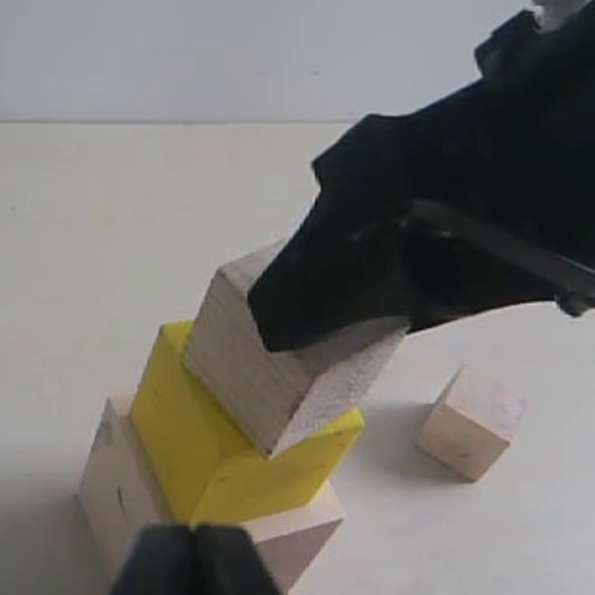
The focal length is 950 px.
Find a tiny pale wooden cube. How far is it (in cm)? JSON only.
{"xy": [472, 425], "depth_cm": 50.7}
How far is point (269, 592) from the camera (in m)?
0.097
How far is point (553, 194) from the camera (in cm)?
23.4
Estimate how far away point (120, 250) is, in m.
0.574
